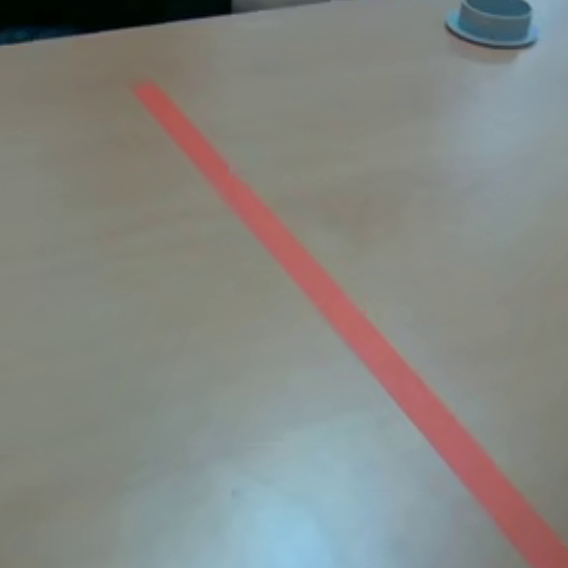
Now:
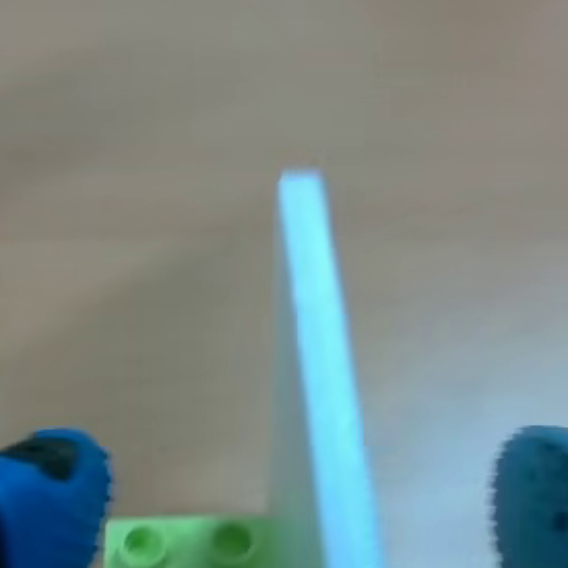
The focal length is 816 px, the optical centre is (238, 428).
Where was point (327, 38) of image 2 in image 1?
[27, 332]
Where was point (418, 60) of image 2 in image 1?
[96, 331]
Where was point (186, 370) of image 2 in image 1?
out of view
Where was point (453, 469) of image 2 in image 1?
out of view
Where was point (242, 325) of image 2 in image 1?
out of view
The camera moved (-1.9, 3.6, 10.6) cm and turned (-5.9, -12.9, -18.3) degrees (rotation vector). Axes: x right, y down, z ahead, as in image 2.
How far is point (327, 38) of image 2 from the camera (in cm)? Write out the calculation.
In image 1: (27, 332)
Lens distortion: small
Corrected for the turn = (27, 332) rotated by (5.9, 12.9, 18.3) degrees = (263, 218)
Disparity in y = 218 - 38 = 180 px
Pixels from centre = 218 - 428 = -210 px
Depth = (focal length * move down - pixels from centre * move ahead) / disparity = (816 * 3.6 - (-210) * 10.6) / 180 = (2937.6 - (-2226)) / 180 = 5163.6 / 180 = 28.7 cm
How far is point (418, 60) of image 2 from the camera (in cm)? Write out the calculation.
In image 1: (96, 331)
Lens distortion: small
Corrected for the turn = (96, 331) rotated by (5.9, 12.9, 18.3) degrees = (329, 236)
Disparity in y = 236 - 60 = 176 px
Pixels from centre = 236 - 428 = -192 px
Depth = (focal length * move down - pixels from centre * move ahead) / disparity = (816 * 3.6 - (-192) * 10.6) / 176 = (2937.6 - (-2035.2)) / 176 = 4972.8 / 176 = 28.3 cm
